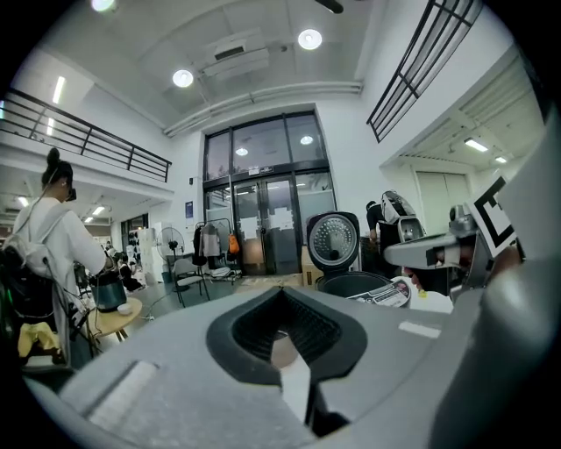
depth to pixel column 298, row 140 - 10ft
pixel column 344, row 208 depth - 9ft
farther from viewpoint pixel column 287, row 281 vs pixel column 242, row 224 - pixel column 242, row 224
camera depth of pixel column 256, row 102 - 9ft
depth to pixel column 307, row 120 - 10ft
true distance pixel column 216, row 267 to pixel column 307, row 120 - 16ft
